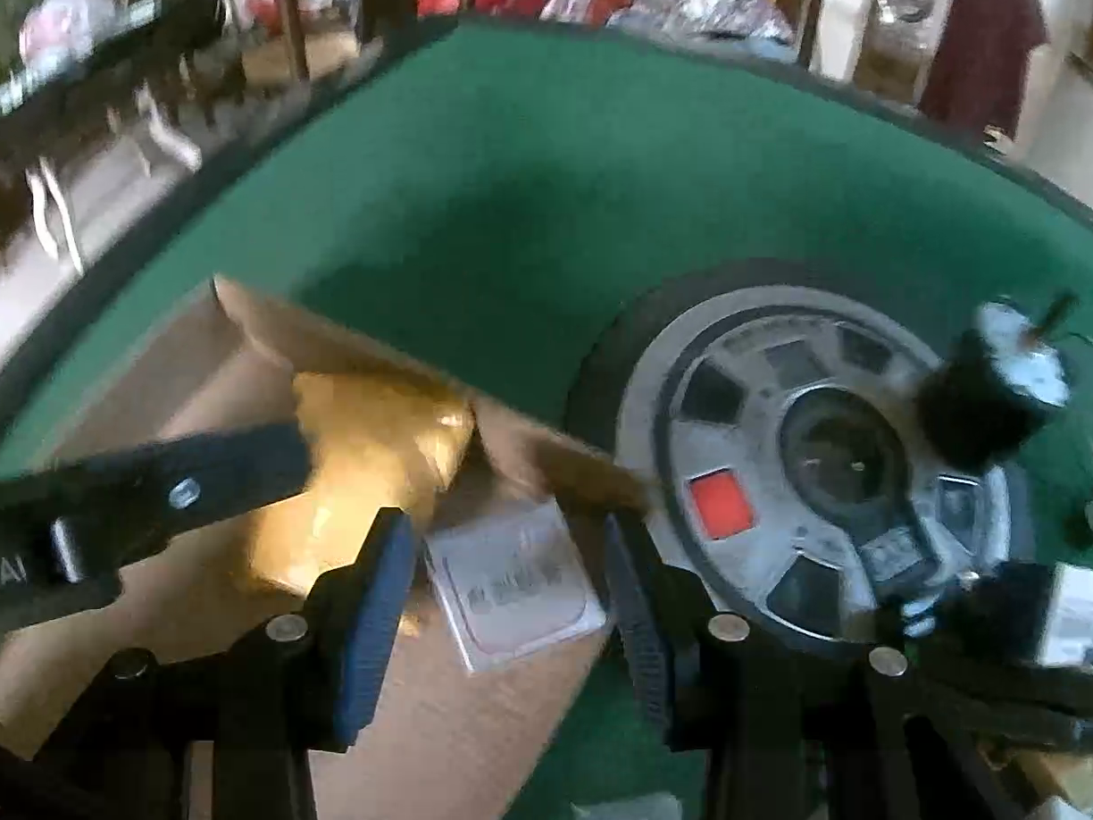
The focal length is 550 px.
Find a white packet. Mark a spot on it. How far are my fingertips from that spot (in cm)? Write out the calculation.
Where the fingertips would meet: at (510, 539), depth: about 12.9 cm
White packet: at (516, 596), depth: about 14.8 cm
Ahead = object depth - fingertip depth = 14.8 - 12.9 = 1.9 cm
Right of the fingertips: about 0.2 cm
Down from the fingertips: about 2.3 cm
Total distance = sqrt(ahead^2 + right^2 + down^2) = sqrt(1.9^2 + 0.2^2 + 2.3^2) = 3.0 cm
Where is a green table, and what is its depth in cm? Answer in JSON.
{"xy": [534, 158], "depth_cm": 31.9}
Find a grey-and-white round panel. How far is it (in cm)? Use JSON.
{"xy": [829, 462], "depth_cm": 18.8}
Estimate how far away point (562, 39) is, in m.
0.45
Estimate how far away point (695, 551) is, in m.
0.17
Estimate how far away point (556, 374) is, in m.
0.22
